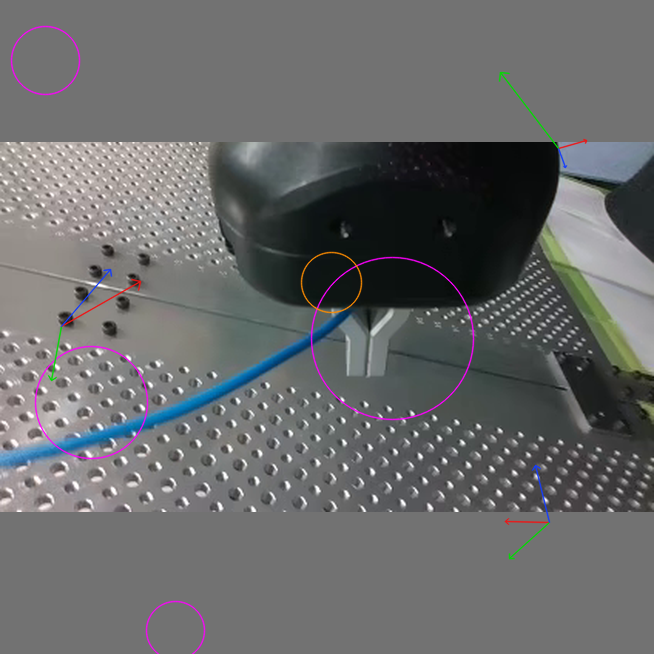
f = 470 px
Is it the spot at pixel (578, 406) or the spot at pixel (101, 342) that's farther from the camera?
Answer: Between the spot at pixel (578, 406) and the spot at pixel (101, 342), the more distant from the lens is the spot at pixel (578, 406).
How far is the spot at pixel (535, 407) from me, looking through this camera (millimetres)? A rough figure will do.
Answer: From the viewpoint of this photo, the spot at pixel (535, 407) is 433 mm away.
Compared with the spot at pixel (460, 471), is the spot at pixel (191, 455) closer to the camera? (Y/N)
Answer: Y.
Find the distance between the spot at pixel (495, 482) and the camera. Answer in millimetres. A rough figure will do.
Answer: Along the camera's viewing axis, the spot at pixel (495, 482) is 356 mm out.
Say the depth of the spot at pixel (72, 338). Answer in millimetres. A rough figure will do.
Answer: The estimated depth of the spot at pixel (72, 338) from the camera is 332 mm.
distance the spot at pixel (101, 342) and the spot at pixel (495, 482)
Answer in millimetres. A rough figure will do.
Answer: The segment joining the spot at pixel (101, 342) and the spot at pixel (495, 482) has a length of 309 mm.
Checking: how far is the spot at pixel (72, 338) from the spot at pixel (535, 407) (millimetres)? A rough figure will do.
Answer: distance from the spot at pixel (72, 338) to the spot at pixel (535, 407) is roughly 390 mm
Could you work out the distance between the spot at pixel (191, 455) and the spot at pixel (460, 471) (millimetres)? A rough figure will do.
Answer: The real-world distance between the spot at pixel (191, 455) and the spot at pixel (460, 471) is approximately 195 mm.
